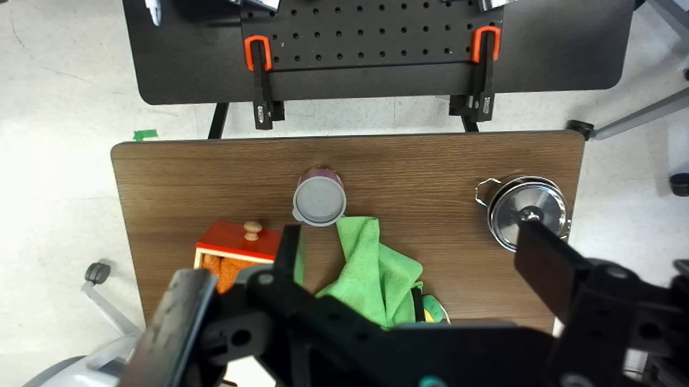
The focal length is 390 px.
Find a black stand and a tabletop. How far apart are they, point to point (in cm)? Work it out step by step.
Black stand: at (376, 85), depth ≈ 50.4 cm
Tabletop: at (215, 182), depth ≈ 53.9 cm
Offset across the image ≈ 24.9 cm
Depth offset = 53.9 − 50.4 = 3.5 cm
Total distance = √(offset across the image² + depth offset²) = √(24.9² + 3.5²) = 25.1 cm
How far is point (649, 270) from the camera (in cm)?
142.4
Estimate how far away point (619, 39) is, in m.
0.492
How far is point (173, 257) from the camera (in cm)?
57.9
